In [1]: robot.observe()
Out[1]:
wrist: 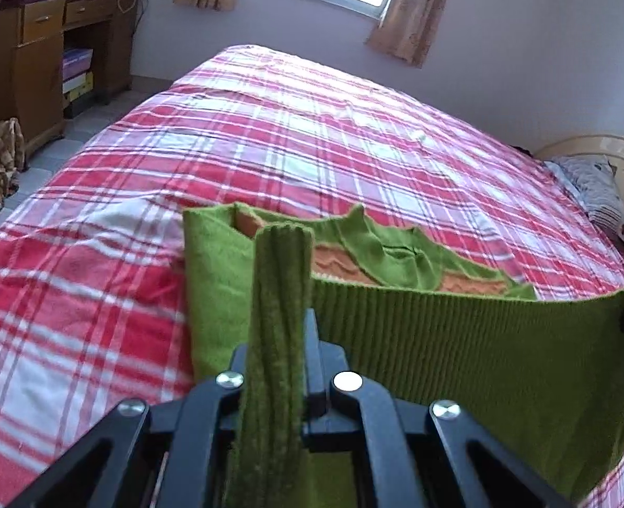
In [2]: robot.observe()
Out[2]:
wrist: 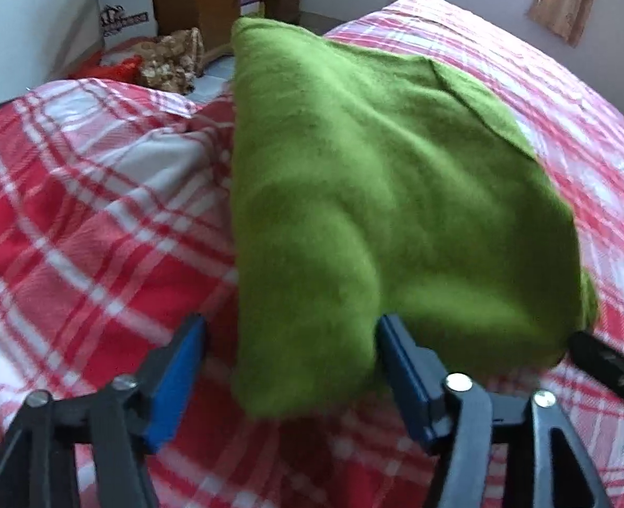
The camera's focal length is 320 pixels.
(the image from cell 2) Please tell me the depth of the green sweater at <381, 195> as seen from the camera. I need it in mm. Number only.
130
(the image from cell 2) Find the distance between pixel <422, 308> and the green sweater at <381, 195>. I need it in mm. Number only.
50
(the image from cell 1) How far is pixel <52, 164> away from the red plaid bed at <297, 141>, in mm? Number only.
1260
